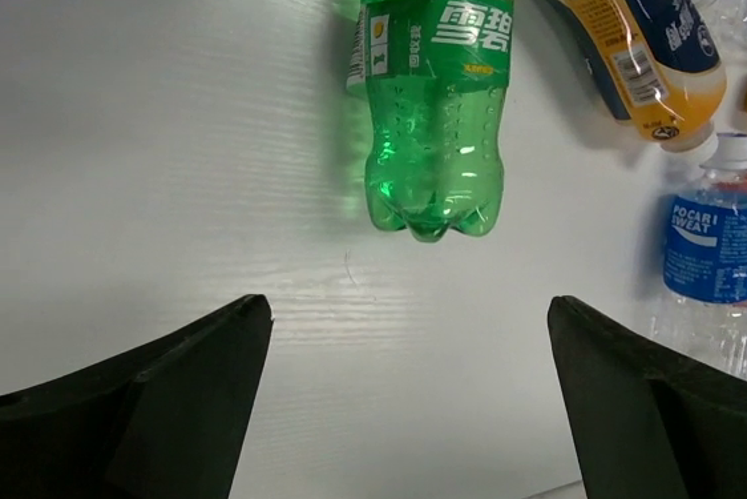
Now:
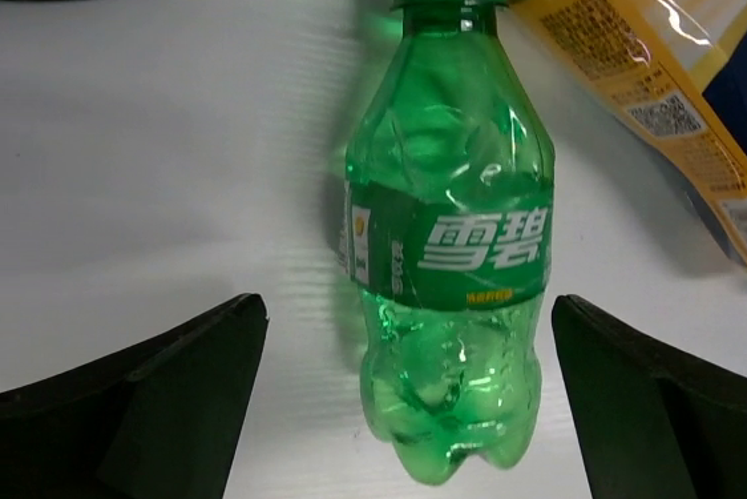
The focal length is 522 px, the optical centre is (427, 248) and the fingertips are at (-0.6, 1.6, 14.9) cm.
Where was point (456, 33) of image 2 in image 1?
out of view
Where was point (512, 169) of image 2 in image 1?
out of view
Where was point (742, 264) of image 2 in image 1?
[626, 118]
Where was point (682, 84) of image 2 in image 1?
out of view
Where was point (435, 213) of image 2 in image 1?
out of view
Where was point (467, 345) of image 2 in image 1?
[460, 114]
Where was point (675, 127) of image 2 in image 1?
out of view
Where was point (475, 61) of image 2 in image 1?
out of view
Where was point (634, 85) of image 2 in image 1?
out of view
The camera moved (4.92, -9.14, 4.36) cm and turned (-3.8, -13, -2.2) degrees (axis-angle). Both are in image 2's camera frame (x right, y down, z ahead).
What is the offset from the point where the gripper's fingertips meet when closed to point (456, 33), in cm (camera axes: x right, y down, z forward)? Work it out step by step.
In image 1: out of view, so can't triangulate
Estimated depth ≈ 13.5 cm
Right of the camera = (x - centre x) × depth / focal length = (456 - 427) × 13.5 / 522 = 0.8 cm
Down from the camera = (y - centre y) × depth / focal length = (33 - 248) × 13.5 / 522 = -5.6 cm
From the fingertips = (right, down, depth) - fingertips = (0.8, -5.6, 13.5) - (-0.6, 1.6, 14.9) = (1.4, -7.2, -1.4) cm
Would closing now pinch that exact spot? no
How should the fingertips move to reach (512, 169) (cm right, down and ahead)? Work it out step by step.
In image 1: out of view, so can't triangulate
Estimated depth ≈ 13.5 cm
Right of the camera = (x - centre x) × depth / focal length = (512 - 427) × 13.5 / 522 = 2.2 cm
Down from the camera = (y - centre y) × depth / focal length = (169 - 248) × 13.5 / 522 = -2.0 cm
From the fingertips = (right, down, depth) - fingertips = (2.2, -2.0, 13.5) - (-0.6, 1.6, 14.9) = (2.8, -3.6, -1.4) cm
Would closing now pinch that exact spot? no
